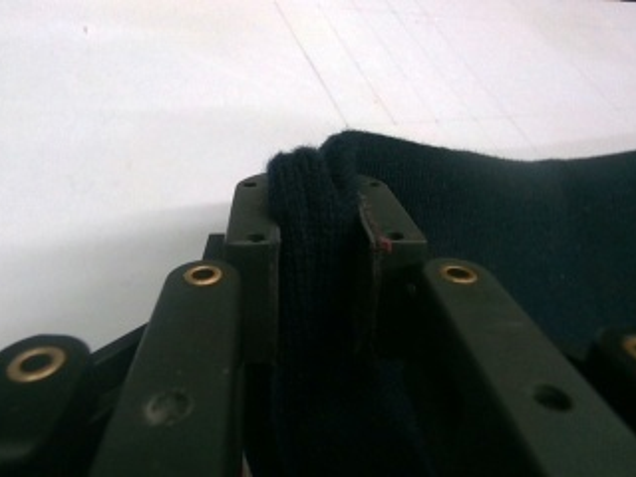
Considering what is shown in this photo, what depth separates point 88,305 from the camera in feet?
0.416

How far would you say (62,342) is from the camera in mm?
61

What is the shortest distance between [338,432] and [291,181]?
57 millimetres

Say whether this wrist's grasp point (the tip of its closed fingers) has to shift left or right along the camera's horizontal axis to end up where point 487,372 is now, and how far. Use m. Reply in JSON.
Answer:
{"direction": "right", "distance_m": 0.026}

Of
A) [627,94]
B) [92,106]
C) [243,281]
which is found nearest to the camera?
[243,281]

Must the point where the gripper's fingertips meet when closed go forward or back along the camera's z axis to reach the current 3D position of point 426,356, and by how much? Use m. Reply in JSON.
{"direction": "back", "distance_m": 0.031}

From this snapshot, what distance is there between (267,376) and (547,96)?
1.025 feet

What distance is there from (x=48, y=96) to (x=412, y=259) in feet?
0.524

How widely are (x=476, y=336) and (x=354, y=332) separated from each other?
3.7cm

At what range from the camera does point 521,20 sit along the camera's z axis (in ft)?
1.255

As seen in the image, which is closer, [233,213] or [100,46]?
[233,213]

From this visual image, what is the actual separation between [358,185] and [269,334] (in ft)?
0.145

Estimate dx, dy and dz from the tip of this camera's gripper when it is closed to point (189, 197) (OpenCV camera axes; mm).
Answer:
(-45, -11, 54)

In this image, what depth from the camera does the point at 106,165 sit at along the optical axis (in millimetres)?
156

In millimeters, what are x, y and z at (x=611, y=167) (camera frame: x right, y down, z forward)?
(156, -38, 242)

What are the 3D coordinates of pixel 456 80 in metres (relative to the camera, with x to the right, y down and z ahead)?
(0.088, -0.101, 0.283)

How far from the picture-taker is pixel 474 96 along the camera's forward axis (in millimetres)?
279

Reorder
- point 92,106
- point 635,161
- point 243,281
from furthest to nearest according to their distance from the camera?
point 635,161
point 92,106
point 243,281

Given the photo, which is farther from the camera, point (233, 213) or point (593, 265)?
point (593, 265)

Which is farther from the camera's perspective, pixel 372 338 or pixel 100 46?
pixel 100 46

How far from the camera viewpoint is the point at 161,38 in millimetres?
206

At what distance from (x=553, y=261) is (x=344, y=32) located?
0.177m

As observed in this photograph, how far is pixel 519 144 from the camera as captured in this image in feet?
0.876

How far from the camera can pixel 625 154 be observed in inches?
10.17

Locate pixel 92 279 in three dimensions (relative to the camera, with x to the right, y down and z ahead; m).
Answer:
(-0.072, 0.013, 0.132)

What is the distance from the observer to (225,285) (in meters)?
0.073

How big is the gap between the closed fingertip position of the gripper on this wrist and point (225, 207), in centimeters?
6.6
